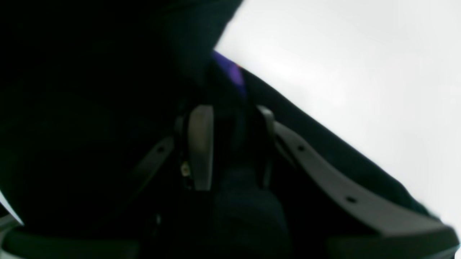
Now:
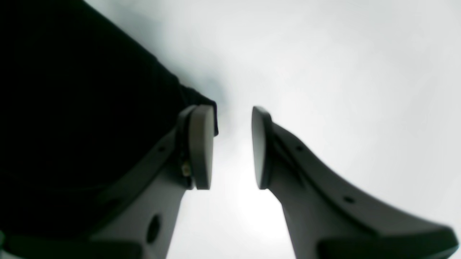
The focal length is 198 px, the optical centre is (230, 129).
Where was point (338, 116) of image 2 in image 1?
[417, 96]
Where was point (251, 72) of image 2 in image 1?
[304, 40]
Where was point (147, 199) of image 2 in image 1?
on the gripper
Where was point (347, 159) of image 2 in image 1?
[424, 152]
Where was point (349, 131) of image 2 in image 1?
[431, 115]
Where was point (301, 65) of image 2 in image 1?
[372, 28]
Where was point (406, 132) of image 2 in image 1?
out of view
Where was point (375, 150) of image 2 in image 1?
out of view
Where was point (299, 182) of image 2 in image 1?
on the gripper
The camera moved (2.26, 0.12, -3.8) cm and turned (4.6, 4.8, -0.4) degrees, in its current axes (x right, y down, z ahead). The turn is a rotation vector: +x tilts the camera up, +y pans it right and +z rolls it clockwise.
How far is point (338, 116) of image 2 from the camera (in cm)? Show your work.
Match in image 1: (417, 96)
Lens distortion: small
Without the rotation = (417, 96) rotated by (-4.6, -4.8, 0.4) degrees = (386, 115)
Parallax in x = 386 − 338 = 48 px
Pixels from centre = 386 − 230 = 156 px
Depth = (focal length × move right − pixels from centre × move ahead) / parallax = (198 × 2.26 − 156 × (-3.8)) / 48 = (447.48 − (-592.8)) / 48 = 1040.28 / 48 = 21.7 cm
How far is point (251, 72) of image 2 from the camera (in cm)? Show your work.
Match in image 1: (304, 40)
Lens distortion: small
Without the rotation = (304, 40) rotated by (-4.6, -4.8, 0.4) degrees = (284, 61)
Parallax in x = 284 − 251 = 33 px
Pixels from centre = 284 − 230 = 54 px
Depth = (focal length × move right − pixels from centre × move ahead) / parallax = (198 × 2.26 − 54 × (-3.8)) / 33 = (447.48 − (-205.2)) / 33 = 652.68 / 33 = 19.8 cm
